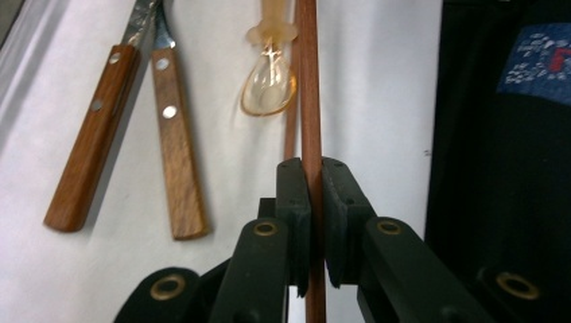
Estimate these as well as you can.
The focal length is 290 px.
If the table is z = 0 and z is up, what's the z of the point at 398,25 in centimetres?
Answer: about 0 cm
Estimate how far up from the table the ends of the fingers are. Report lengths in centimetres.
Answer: about 3 cm
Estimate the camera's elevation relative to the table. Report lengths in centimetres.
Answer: about 14 cm
